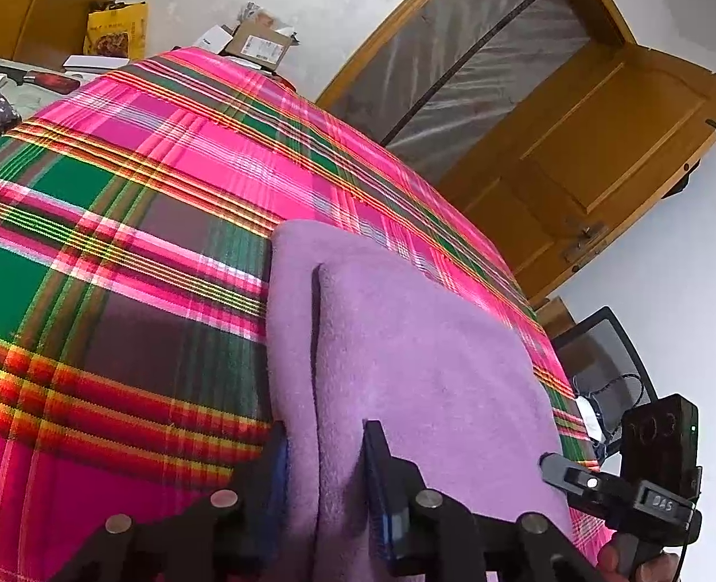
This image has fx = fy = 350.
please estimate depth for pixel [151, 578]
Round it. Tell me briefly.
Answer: Close to 5 centimetres.
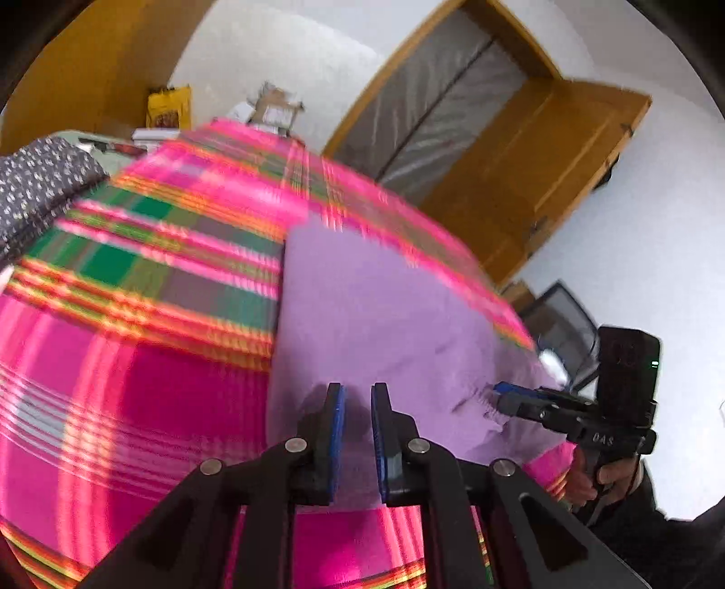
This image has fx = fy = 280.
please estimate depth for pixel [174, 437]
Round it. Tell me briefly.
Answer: Close to 9 centimetres.
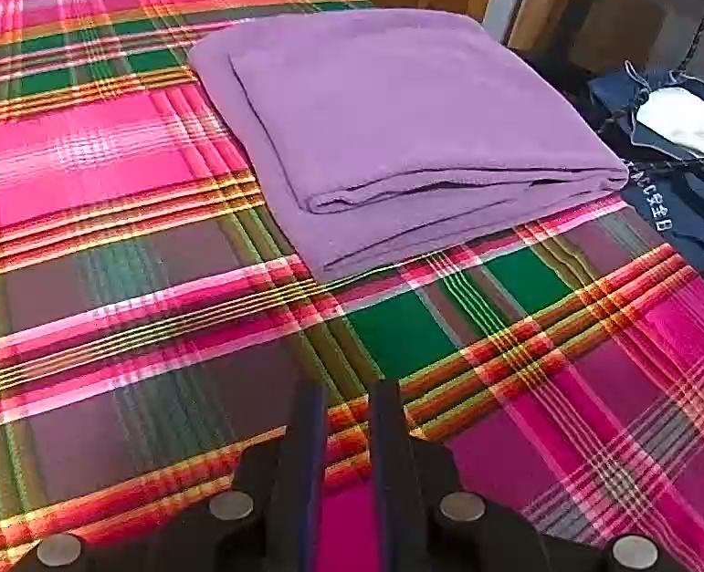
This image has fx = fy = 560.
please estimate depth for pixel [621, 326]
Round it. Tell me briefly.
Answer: Close to 26 centimetres.
